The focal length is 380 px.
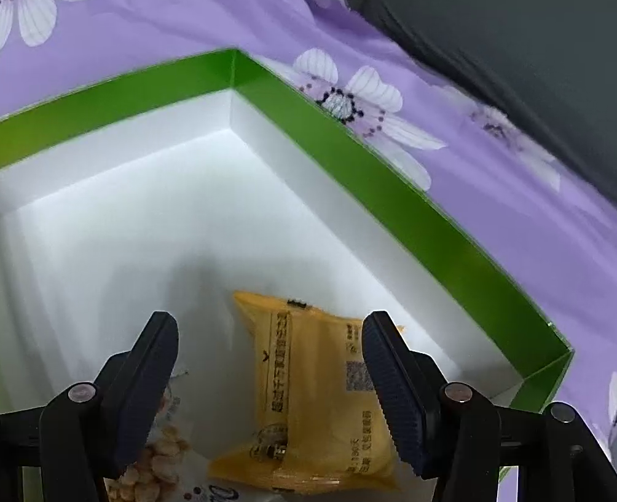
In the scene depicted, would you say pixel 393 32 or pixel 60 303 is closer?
pixel 60 303

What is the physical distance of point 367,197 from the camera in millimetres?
198

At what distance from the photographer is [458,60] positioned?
518 mm

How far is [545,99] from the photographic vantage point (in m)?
0.454

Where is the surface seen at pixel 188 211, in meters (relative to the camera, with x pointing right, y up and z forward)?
(-0.070, 0.023, 0.215)

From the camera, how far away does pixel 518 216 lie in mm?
321

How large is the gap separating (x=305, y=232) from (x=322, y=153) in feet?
0.154

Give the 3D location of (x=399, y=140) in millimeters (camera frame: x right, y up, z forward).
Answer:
(89, 105, 351)

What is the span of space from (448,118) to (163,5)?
0.375m

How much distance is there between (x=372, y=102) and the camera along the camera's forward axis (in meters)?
0.372

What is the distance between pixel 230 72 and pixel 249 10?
27.7cm

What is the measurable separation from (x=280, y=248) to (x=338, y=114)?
19.7 cm

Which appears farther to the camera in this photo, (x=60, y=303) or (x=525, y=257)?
(x=525, y=257)

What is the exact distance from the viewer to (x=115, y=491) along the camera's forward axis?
0.324 feet

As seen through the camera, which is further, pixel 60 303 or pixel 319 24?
pixel 319 24

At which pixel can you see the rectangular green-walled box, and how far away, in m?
(398, 194), 0.184 m

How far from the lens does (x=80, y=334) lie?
15.9 cm

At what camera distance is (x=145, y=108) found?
20.5cm
